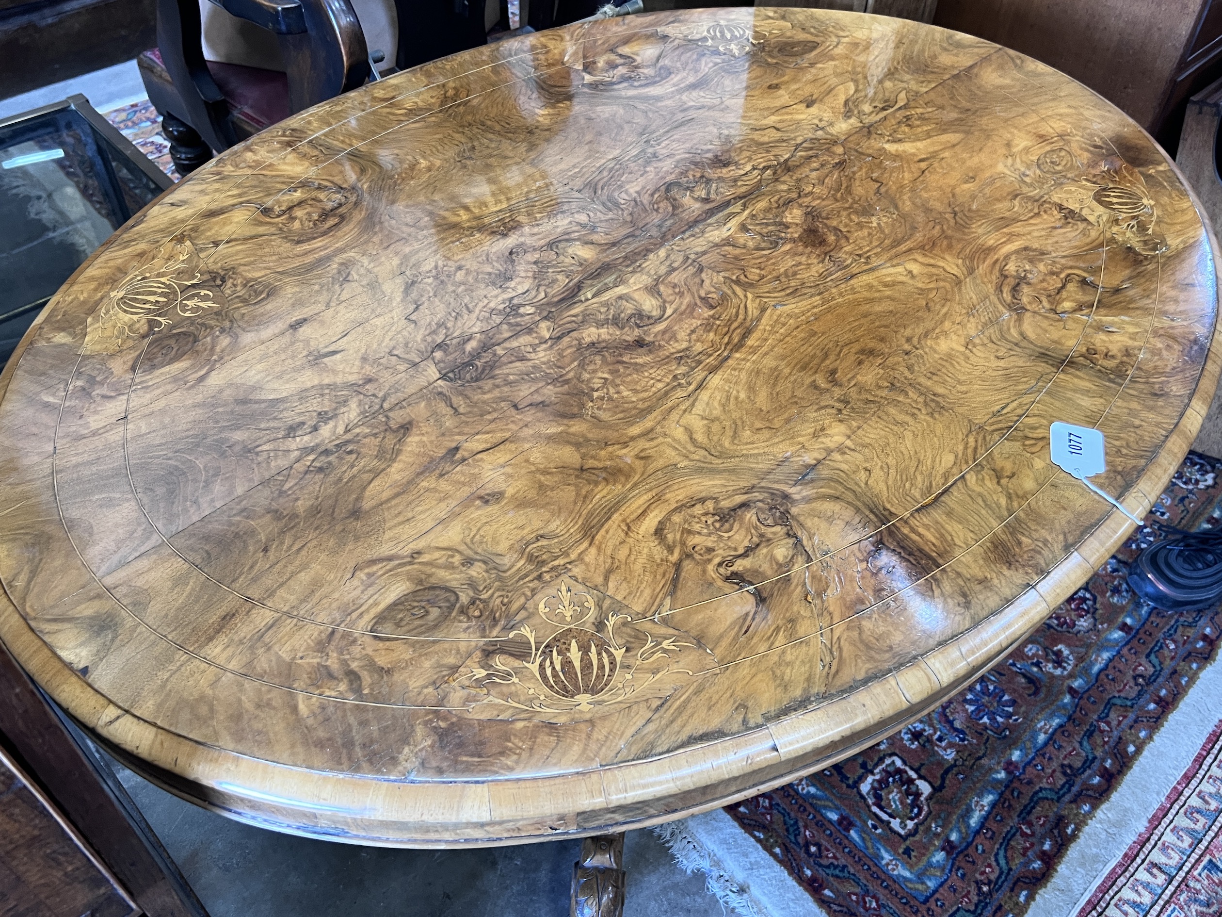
distance camera to the red upholstered seat: 2.74 m
